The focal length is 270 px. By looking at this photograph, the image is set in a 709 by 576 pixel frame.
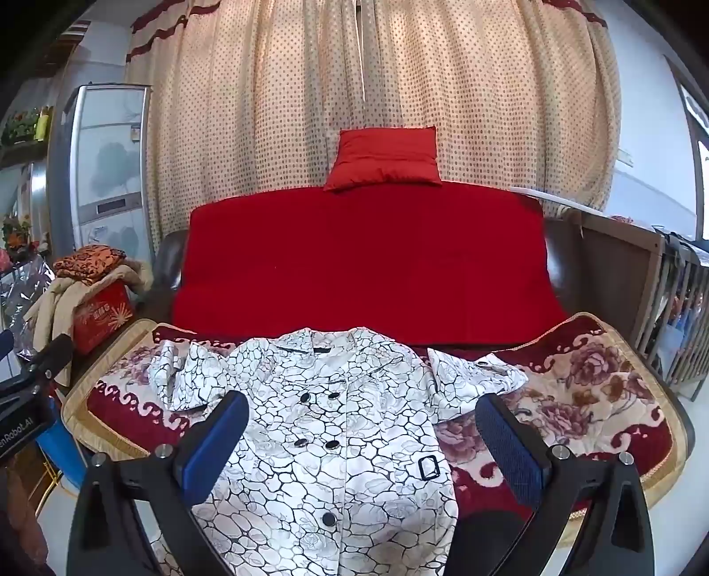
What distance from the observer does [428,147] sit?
2.819ft

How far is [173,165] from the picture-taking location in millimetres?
1008

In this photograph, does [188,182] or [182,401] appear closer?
[182,401]

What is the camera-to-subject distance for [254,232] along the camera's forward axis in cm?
86.4

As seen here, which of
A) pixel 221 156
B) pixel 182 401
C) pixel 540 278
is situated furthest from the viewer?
pixel 221 156

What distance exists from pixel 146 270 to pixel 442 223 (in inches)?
46.03

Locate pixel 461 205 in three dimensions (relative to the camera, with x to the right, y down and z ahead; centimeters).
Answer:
(32.1, -33.0, 76.5)

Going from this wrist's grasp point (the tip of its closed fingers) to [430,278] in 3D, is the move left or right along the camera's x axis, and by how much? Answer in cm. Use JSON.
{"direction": "right", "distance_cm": 20.1}

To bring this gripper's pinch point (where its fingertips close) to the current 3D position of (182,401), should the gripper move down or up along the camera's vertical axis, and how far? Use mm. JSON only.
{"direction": "down", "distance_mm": 121}

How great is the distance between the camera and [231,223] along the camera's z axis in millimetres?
888

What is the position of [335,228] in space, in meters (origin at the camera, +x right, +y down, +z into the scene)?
(-0.071, -0.255, 0.819)

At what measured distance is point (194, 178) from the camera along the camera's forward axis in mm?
1044

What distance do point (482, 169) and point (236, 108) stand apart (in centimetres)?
113.2

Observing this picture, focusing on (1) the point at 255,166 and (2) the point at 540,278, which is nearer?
(2) the point at 540,278

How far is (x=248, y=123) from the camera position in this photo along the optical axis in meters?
0.937

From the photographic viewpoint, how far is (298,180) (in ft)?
3.390

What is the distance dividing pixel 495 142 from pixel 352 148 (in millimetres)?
604

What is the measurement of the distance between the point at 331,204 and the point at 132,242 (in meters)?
1.093

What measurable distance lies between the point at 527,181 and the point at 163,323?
1564 millimetres

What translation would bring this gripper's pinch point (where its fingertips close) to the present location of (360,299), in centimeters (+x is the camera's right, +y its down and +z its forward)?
(0.4, -6.9, 62.9)

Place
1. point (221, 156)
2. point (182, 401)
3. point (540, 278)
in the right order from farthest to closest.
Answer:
point (221, 156) → point (540, 278) → point (182, 401)

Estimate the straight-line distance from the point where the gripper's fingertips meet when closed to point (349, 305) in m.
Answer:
0.630

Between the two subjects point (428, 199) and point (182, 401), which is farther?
point (428, 199)

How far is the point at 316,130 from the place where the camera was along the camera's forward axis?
95.4 cm

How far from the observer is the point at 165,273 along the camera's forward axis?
1001 millimetres

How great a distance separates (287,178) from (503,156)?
92.5 centimetres

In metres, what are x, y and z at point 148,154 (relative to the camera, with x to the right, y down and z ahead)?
(-1.147, -0.857, 0.967)
